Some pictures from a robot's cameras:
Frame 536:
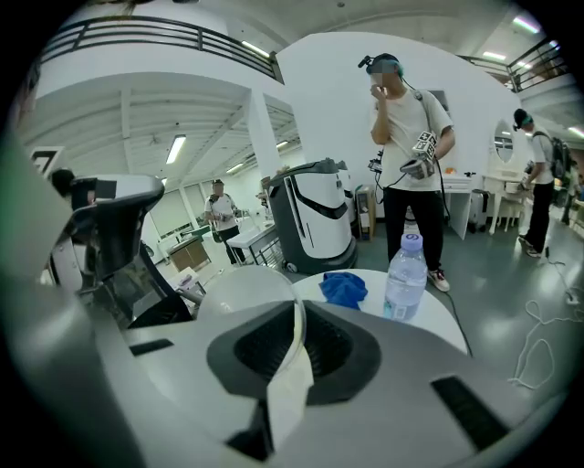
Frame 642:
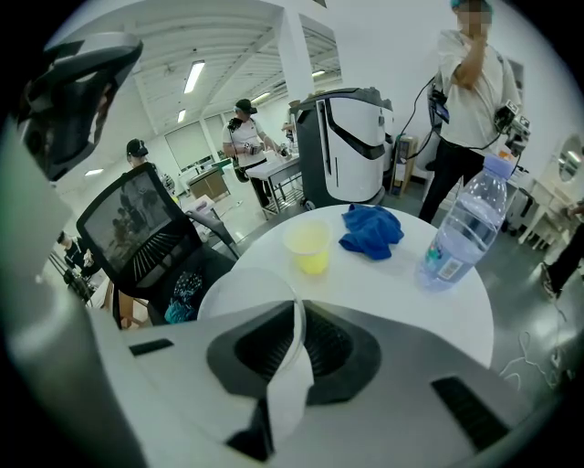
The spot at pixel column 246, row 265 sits 267mm from the camera.
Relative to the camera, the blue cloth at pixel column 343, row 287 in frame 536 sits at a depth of 303mm.
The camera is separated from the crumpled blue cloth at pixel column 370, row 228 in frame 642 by 220mm.
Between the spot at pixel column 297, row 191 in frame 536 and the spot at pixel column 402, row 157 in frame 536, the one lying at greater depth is the spot at pixel column 297, row 191 in frame 536.
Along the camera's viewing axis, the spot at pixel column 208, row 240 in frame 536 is 3411mm out.
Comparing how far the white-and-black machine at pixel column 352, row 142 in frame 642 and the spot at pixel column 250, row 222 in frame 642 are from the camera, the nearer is the white-and-black machine at pixel column 352, row 142 in frame 642.
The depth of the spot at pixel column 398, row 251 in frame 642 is 215mm.
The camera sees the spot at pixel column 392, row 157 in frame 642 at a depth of 1342mm.
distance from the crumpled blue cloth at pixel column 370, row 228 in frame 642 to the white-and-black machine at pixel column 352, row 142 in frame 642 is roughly 849mm
